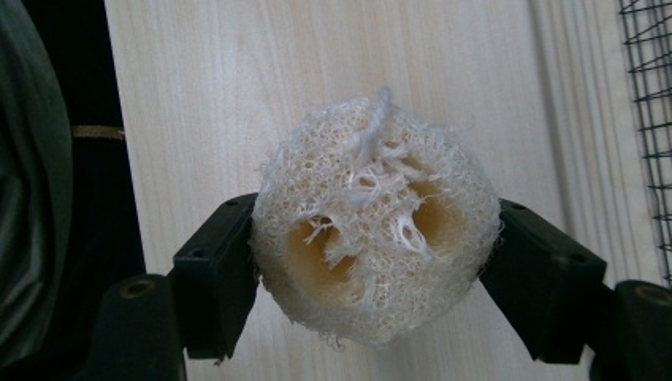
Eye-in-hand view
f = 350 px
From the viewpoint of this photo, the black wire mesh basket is 15.6 cm away.
